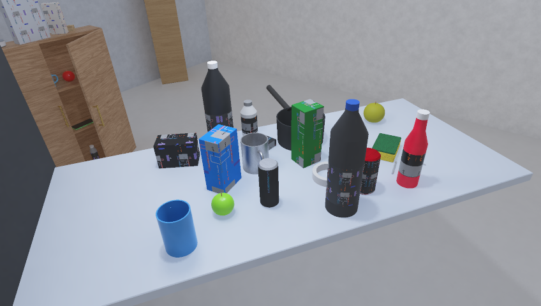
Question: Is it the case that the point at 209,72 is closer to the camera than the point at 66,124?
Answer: Yes.

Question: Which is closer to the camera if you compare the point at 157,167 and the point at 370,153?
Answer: The point at 370,153.

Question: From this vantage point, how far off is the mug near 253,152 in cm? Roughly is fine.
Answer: 102cm.

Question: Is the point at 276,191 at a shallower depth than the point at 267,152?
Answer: Yes.

